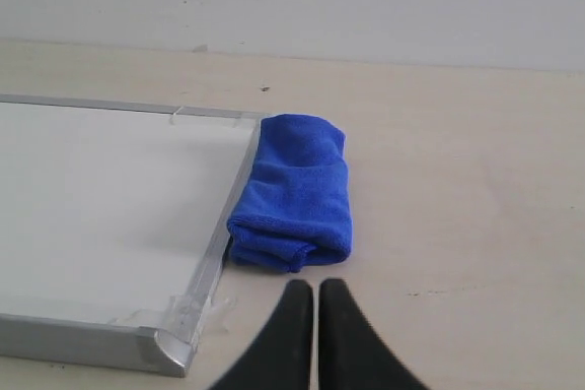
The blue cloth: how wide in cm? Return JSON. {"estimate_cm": 8.5}
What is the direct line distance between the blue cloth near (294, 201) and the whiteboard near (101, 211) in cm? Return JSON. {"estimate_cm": 15.8}
